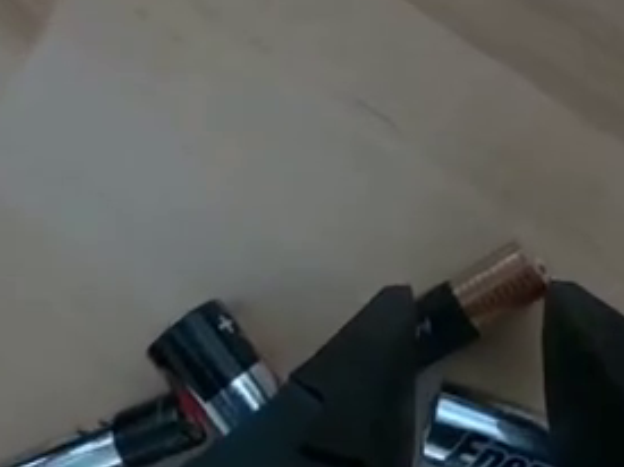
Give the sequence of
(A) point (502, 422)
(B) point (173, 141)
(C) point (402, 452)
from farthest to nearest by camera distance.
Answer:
(B) point (173, 141) → (A) point (502, 422) → (C) point (402, 452)

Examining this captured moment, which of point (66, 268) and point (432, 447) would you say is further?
point (66, 268)

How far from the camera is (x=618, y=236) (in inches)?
4.50

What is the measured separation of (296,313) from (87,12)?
6.6 centimetres

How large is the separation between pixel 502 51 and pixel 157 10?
0.061 m

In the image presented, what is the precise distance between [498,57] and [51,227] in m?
0.084

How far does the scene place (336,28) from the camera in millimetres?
125

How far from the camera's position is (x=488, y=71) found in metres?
0.119

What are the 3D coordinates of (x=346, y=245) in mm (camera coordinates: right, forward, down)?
(6, 125, 2)

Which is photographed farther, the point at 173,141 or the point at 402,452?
the point at 173,141

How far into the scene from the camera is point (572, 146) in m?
0.116

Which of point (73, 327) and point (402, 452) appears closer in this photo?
point (402, 452)

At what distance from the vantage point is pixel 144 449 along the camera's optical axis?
0.410 ft

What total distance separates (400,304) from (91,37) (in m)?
0.078

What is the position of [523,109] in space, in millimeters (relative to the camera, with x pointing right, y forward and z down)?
(35, 118, -20)

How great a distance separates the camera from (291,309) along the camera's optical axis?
12.7cm

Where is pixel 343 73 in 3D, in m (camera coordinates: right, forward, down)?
(0.006, 0.125, -0.027)

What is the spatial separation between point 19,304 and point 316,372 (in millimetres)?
82

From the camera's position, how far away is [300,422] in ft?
0.218

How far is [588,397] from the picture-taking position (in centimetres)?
7.9

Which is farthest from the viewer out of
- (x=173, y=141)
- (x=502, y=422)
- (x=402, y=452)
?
(x=173, y=141)

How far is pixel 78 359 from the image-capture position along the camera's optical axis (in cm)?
13.7
